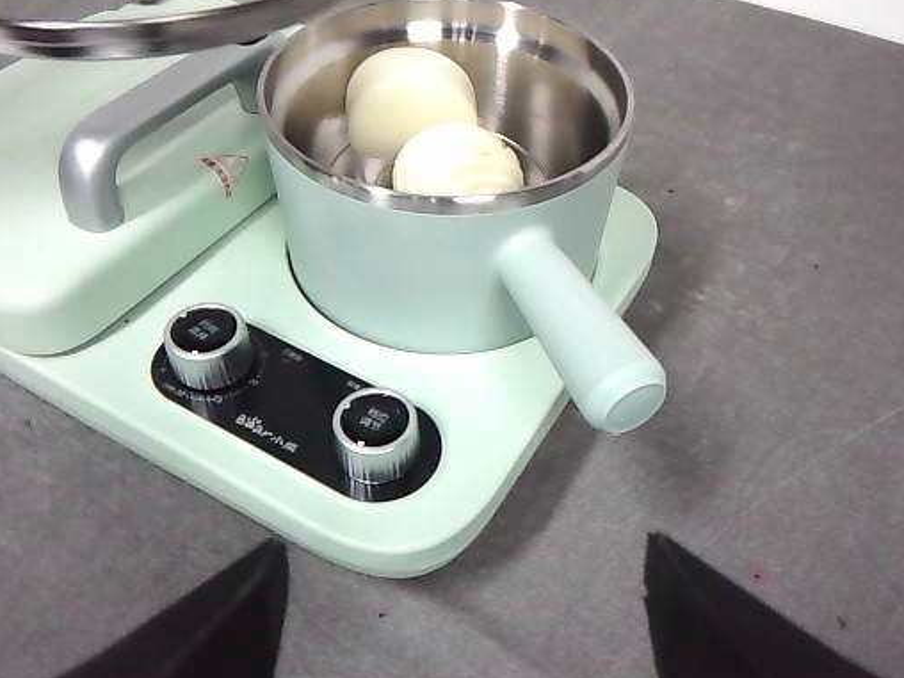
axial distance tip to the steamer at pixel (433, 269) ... 20.4 centimeters
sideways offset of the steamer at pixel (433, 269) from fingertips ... Left by 1.3 centimeters
